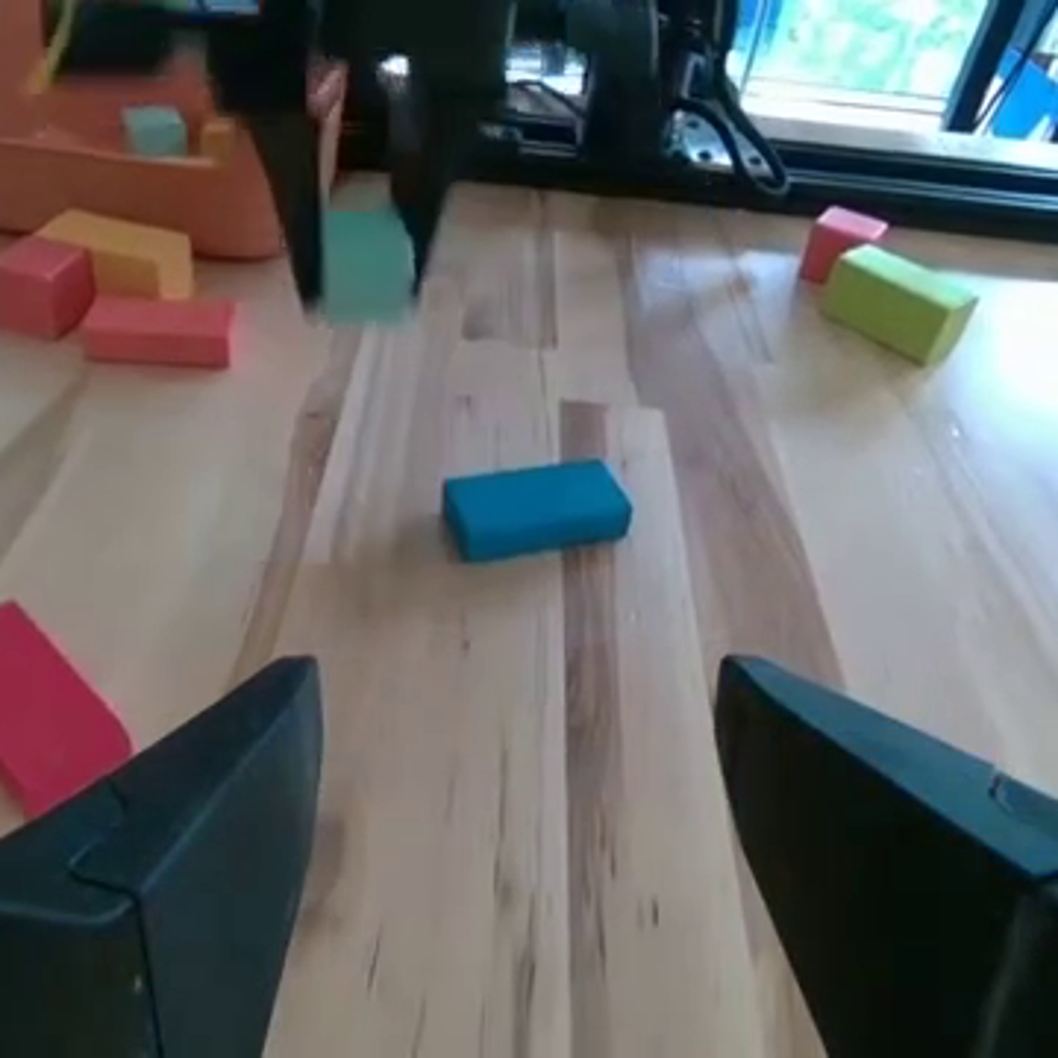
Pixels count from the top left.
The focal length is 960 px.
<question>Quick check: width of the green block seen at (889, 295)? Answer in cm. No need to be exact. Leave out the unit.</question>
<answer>4</answer>
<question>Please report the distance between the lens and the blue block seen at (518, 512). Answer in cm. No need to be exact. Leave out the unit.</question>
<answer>32</answer>
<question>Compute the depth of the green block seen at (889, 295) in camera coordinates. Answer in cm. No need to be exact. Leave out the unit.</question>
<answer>45</answer>
